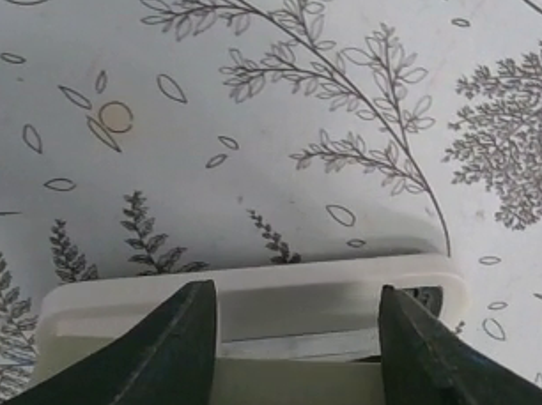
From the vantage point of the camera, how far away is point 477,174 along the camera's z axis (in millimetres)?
171

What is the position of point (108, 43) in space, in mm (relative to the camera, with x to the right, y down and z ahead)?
(-34, -34, 151)

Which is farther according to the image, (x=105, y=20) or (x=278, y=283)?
(x=278, y=283)

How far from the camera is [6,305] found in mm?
177

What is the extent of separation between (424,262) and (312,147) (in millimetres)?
42

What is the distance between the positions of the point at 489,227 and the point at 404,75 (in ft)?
0.159

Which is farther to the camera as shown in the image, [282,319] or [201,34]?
[282,319]

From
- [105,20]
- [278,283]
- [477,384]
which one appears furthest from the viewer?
[278,283]

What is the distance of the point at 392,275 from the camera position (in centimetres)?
17.2

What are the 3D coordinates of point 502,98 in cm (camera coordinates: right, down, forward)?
(5.5, -2.5, 16.3)

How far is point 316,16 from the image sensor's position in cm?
15.1

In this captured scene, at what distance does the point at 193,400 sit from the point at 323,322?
7.1cm

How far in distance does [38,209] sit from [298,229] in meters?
0.062

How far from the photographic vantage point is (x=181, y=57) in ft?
0.502

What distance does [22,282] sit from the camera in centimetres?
17.4

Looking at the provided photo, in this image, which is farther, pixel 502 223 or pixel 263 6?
pixel 502 223

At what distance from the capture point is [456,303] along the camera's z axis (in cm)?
18.2

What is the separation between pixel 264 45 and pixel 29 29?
5.0 centimetres

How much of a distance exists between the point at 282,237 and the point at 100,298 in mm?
46

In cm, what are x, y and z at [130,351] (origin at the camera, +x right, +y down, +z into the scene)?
(-2.1, 2.2, 10.3)

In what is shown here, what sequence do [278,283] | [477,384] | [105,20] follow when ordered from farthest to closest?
1. [278,283]
2. [105,20]
3. [477,384]

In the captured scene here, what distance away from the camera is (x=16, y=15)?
147 mm

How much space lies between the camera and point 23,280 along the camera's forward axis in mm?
174
